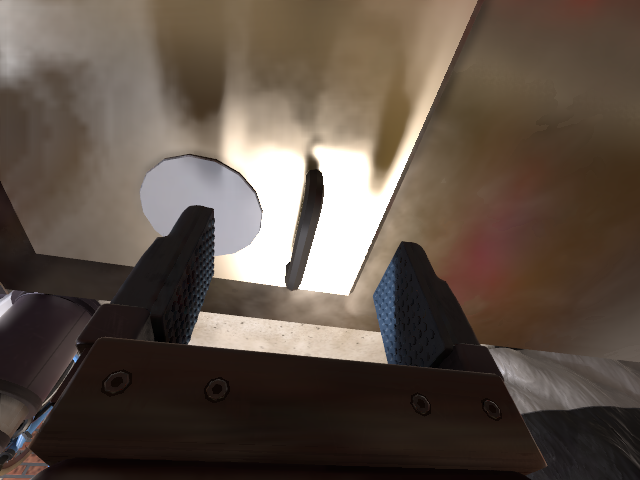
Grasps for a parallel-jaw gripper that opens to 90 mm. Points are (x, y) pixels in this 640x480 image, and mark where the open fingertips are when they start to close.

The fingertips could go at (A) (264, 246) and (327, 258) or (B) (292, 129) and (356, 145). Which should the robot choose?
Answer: A

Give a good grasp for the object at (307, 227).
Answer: [[275, 224], [328, 233]]

